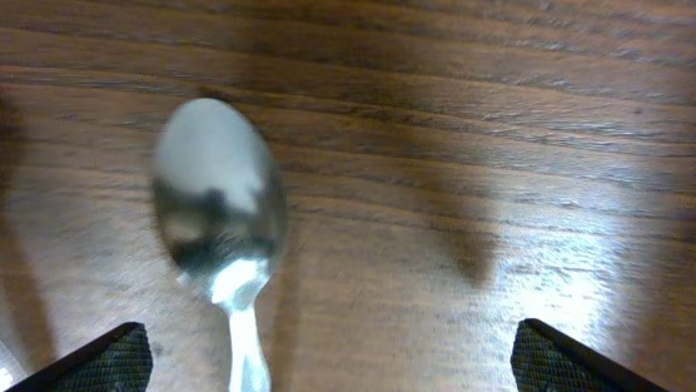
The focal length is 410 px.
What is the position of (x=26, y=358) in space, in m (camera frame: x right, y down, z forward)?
(-0.098, 0.050, 0.119)

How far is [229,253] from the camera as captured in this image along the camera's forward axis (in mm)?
96

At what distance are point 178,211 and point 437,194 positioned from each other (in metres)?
0.061

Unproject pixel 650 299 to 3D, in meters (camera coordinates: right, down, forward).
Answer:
(0.078, 0.027, 0.107)

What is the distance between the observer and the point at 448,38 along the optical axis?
0.259 ft

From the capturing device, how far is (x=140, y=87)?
8.3 centimetres

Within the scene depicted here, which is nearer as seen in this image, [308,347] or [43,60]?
[43,60]

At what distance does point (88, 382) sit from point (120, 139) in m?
0.049

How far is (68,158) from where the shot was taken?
0.090m

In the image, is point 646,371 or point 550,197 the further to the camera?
point 646,371

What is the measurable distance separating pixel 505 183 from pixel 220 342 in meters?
0.088

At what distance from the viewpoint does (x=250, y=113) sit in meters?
0.085

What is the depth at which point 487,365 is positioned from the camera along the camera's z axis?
11.8cm

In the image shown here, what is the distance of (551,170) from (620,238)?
2.7cm

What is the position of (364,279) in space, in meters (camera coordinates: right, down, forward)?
(0.004, 0.022, 0.104)

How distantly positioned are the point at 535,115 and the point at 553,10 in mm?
20

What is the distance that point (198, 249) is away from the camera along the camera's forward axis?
9.7cm

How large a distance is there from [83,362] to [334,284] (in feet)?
0.186

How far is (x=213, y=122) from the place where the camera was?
8.6cm

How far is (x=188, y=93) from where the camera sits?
0.084 m
